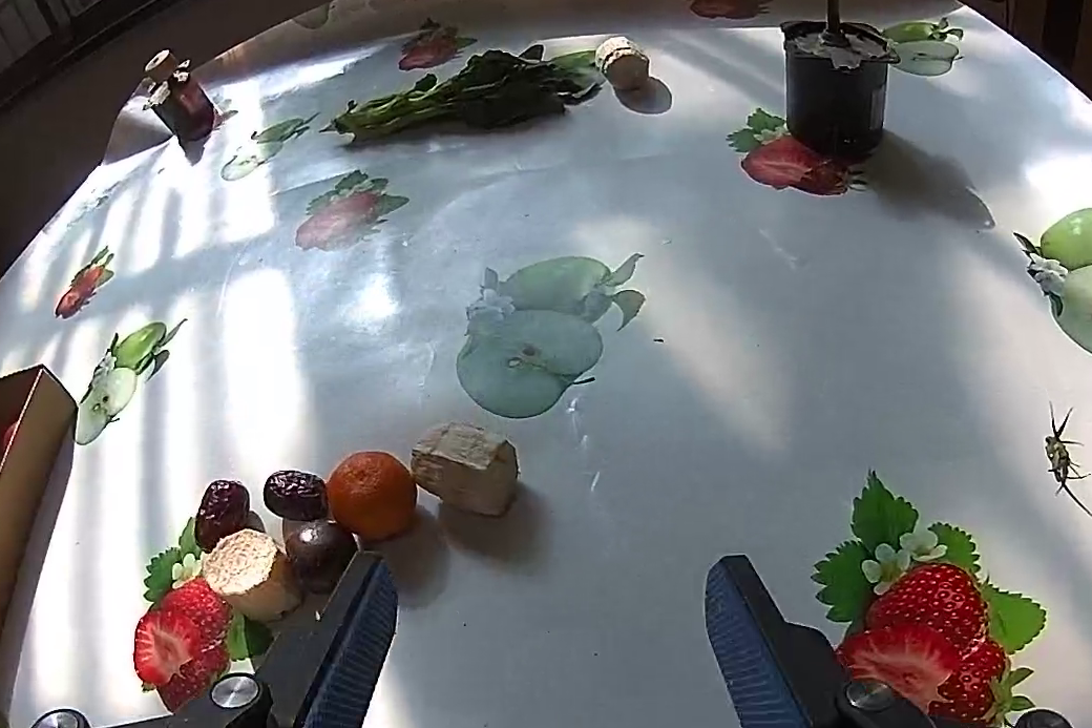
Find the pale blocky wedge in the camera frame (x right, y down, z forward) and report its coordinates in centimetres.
(-2.3, 2.2, 20.8)
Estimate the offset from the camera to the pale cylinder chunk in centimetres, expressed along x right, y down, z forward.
(-10.4, 6.1, 20.3)
